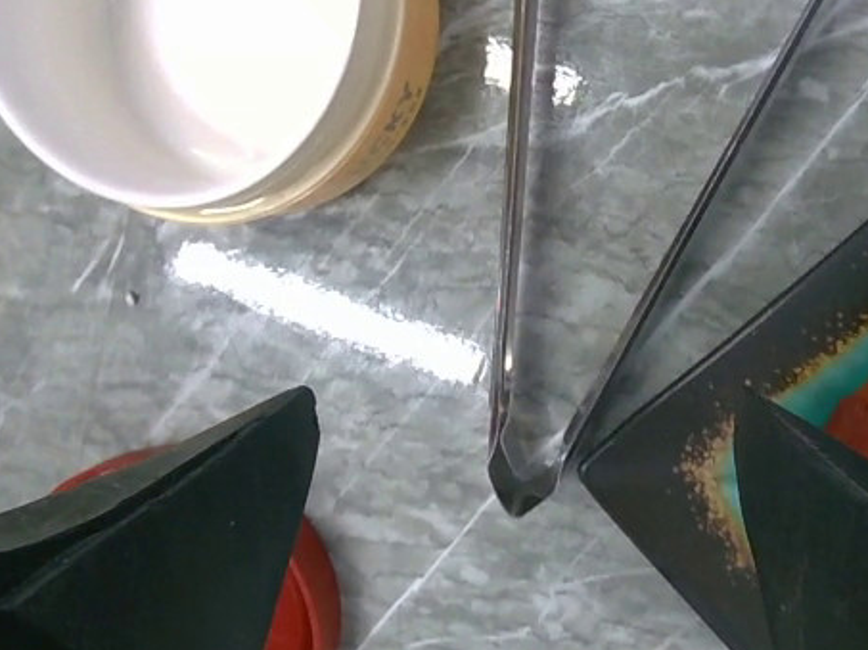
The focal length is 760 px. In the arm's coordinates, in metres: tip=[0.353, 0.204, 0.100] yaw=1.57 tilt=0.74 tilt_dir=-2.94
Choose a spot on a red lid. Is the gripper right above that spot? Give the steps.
Red lid: at (305, 637)
Going straight down, the gripper lands at: (583, 333)
Error right in the picture ≈ -0.096 m
Error up in the picture ≈ -0.109 m
Picture right, in the arm's axes = (cos(yaw), sin(yaw)) = (cos(1.57), sin(1.57)) = (0.001, 1.000)
Picture up, in the arm's axes = (-sin(yaw), cos(yaw)) = (-1.000, 0.001)
Move = error right · picture right + error up · picture up = -0.096 · (0.001, 1.000) + (-0.109) · (-1.000, 0.001) = (0.109, -0.096) m
Target = tip + move = (0.353, 0.204) + (0.109, -0.096) = (0.462, 0.108) m
Distance to move = √(0.109² + (-0.096)²) = 0.145 m
Lined up (within 0.02 m)? 0.145 ≥ 0.02, so no
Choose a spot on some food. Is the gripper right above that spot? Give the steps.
Food: at (867, 417)
Going straight down, the gripper lands at: (583, 333)
Error right in the picture ≈ 0.080 m
Error up in the picture ≈ -0.016 m
Picture right, in the arm's axes = (cos(yaw), sin(yaw)) = (cos(1.57), sin(1.57)) = (0.001, 1.000)
Picture up, in the arm's axes = (-sin(yaw), cos(yaw)) = (-1.000, 0.001)
Move = error right · picture right + error up · picture up = 0.080 · (0.001, 1.000) + (-0.016) · (-1.000, 0.001) = (0.016, 0.080) m
Target = tip + move = (0.353, 0.204) + (0.016, 0.080) = (0.369, 0.284) m
Distance to move = √(0.016² + 0.080²) = 0.082 m
Lined up (within 0.02 m)? 0.082 ≥ 0.02, so no
